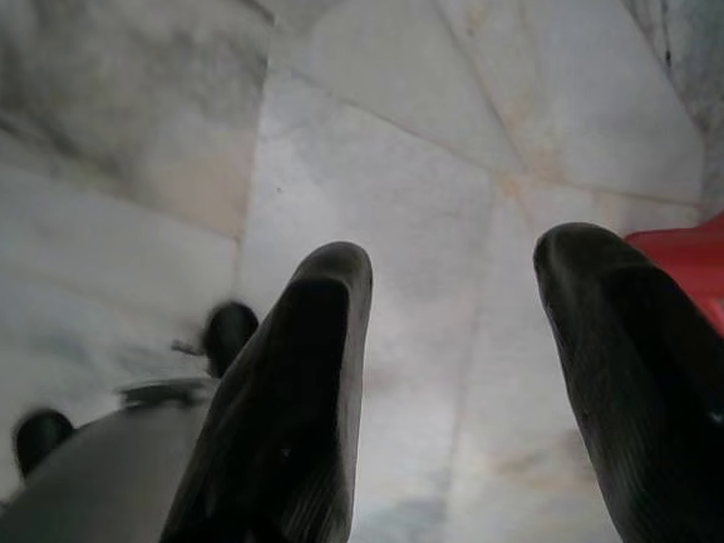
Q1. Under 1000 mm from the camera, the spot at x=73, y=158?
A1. Yes.

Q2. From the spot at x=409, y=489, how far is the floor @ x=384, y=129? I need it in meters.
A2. 0.498 m.

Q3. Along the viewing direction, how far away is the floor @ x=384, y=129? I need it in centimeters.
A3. 66.6 cm.

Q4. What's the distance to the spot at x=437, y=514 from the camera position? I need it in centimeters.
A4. 72.3 cm.

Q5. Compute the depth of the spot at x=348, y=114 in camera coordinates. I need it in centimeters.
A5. 65.9 cm.

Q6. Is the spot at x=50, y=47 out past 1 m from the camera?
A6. No.

